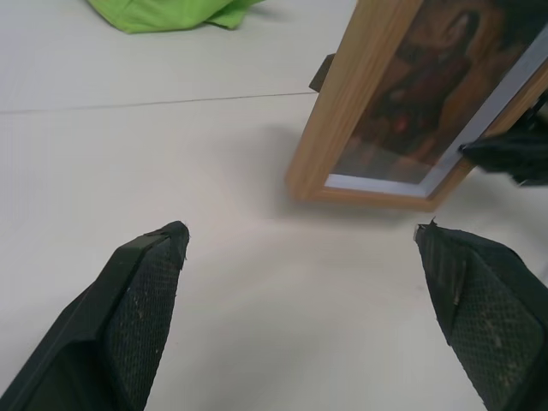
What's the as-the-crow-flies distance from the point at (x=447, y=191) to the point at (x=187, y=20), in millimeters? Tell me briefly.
approx 325 mm
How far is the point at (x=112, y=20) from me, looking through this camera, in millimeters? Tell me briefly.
Roughly 340 mm from the viewpoint.
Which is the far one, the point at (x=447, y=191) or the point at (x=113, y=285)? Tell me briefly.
The farther one is the point at (x=447, y=191).
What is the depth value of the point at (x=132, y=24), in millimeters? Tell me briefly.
It's roughly 345 mm from the lens.
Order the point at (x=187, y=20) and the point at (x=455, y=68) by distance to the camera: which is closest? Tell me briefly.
The point at (x=455, y=68) is closer.
